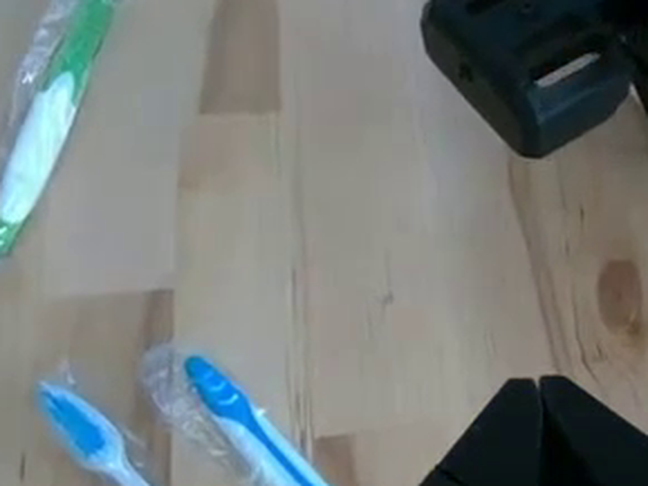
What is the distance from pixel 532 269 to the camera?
0.816 feet

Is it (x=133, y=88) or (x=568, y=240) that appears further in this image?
(x=133, y=88)

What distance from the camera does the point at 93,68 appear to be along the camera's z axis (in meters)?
0.30

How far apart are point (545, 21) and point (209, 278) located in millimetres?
143

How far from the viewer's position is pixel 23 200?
0.904 ft

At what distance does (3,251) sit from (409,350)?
0.462ft

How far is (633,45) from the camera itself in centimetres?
17.7

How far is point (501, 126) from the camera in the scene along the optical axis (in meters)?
0.18

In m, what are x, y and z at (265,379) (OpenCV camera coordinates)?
(-0.018, 0.045, 0.243)

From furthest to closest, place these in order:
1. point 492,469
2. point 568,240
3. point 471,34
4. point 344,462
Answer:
point 568,240, point 344,462, point 471,34, point 492,469

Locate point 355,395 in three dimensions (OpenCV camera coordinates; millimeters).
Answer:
(11, 50, 237)

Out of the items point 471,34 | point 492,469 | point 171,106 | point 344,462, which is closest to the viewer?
point 492,469

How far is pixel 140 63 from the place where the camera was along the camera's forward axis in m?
0.30

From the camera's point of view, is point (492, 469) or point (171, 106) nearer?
point (492, 469)

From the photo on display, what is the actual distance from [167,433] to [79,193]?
94 millimetres

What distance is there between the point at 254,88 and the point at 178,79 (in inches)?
1.14

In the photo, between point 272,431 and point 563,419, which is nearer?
point 563,419

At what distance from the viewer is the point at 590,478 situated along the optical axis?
0.221ft

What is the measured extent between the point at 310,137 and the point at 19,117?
102 millimetres

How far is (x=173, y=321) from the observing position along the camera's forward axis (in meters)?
0.26

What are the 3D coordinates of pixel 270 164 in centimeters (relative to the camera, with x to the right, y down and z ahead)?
(-1.8, -2.8, 27.8)

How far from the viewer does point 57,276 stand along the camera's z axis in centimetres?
26.7

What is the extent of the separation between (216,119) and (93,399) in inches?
4.32
